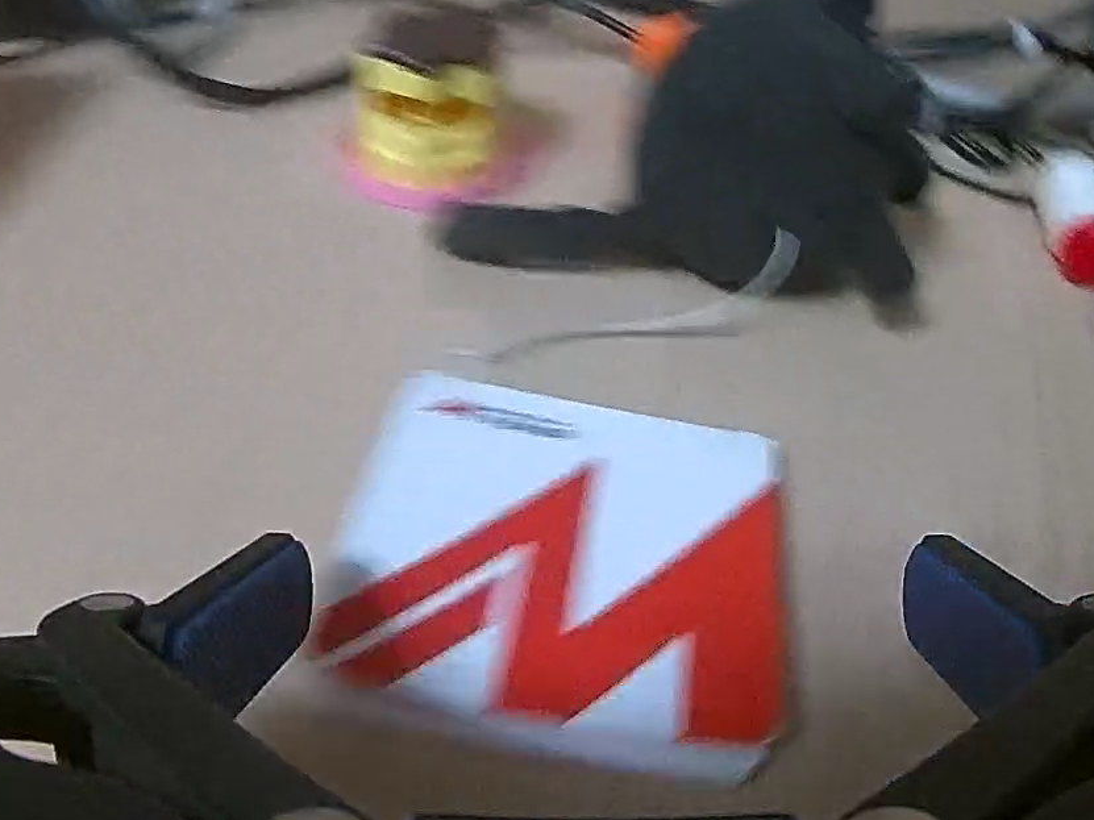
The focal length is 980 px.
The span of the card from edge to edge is 8 cm.
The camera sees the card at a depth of 17 cm.
